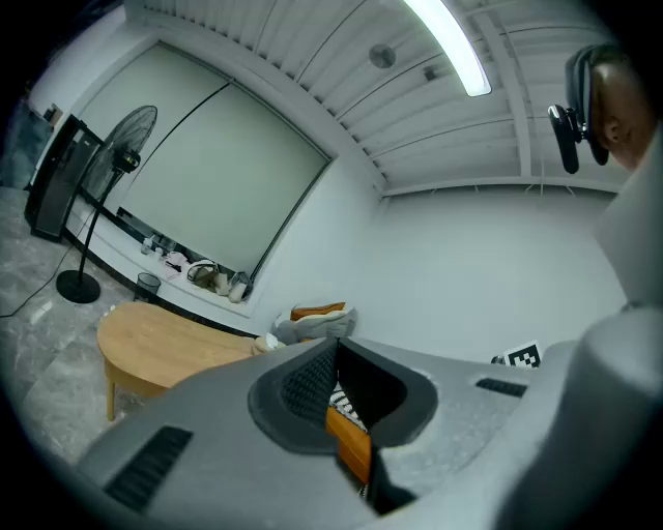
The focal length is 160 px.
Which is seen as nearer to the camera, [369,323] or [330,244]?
[369,323]

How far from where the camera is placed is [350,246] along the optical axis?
2140 millimetres

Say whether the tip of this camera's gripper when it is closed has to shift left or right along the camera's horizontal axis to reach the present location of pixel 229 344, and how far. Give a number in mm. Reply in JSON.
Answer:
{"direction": "left", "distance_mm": 573}

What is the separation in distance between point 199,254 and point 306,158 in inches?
65.68

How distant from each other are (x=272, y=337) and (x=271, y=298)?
824 millimetres

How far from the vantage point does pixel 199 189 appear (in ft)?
3.894

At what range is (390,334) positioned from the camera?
4.487ft

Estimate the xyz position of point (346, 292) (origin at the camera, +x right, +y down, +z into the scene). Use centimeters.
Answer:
(16.4, 38.4, 200.9)

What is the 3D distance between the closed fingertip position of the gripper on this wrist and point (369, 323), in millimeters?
1626

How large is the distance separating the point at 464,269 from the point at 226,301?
2249 millimetres

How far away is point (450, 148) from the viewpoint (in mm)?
1219

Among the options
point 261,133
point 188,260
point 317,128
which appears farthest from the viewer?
point 317,128

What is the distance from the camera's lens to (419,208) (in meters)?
1.824

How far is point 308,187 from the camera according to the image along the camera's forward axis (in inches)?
73.34

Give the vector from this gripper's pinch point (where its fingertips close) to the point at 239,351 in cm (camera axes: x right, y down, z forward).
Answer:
(-51.2, 42.2, 59.0)

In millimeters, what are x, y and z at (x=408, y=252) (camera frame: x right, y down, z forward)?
(840, -124, 1658)

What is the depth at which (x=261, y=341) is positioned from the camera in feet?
2.621

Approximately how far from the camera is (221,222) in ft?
4.553

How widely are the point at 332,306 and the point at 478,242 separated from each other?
4.945 ft

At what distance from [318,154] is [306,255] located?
1.364m

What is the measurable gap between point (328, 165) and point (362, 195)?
0.623 m

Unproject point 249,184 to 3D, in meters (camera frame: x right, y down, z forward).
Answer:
(-0.914, -0.847, 1.466)

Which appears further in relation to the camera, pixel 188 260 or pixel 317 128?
pixel 317 128

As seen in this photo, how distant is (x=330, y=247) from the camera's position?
1961 millimetres

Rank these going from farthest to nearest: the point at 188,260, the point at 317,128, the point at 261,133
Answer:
the point at 317,128 > the point at 261,133 > the point at 188,260

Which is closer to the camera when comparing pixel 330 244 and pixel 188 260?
pixel 188 260

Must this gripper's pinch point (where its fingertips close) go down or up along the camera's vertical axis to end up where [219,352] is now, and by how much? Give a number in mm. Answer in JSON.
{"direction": "down", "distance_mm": 378}
